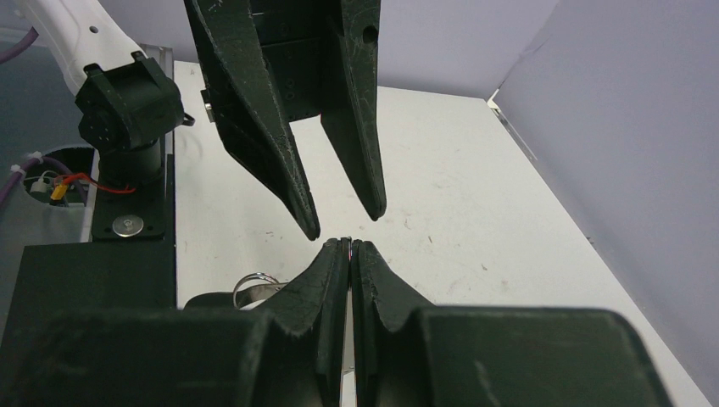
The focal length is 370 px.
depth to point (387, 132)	695mm
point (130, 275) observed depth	376mm
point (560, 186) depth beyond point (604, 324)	748mm
